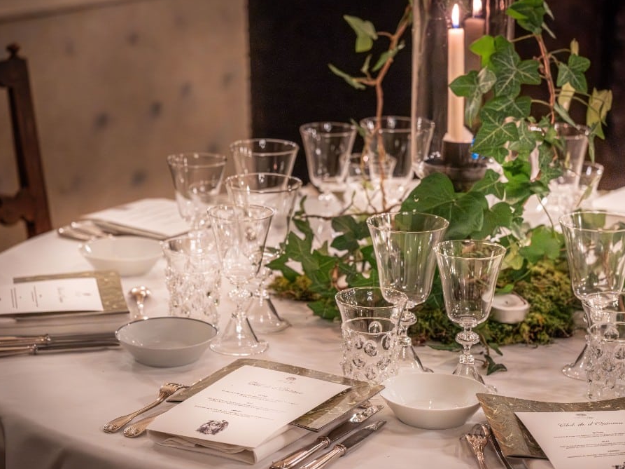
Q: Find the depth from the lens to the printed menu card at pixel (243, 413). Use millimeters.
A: 1328mm
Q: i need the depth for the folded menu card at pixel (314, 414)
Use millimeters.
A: 1333mm
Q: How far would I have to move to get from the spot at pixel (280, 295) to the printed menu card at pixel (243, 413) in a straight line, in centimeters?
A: 42.6cm
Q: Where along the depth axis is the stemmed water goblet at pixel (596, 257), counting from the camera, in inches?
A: 58.4in
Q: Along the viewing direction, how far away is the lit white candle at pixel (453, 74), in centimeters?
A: 165.9cm
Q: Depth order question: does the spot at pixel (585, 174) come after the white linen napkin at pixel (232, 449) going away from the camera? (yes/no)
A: yes
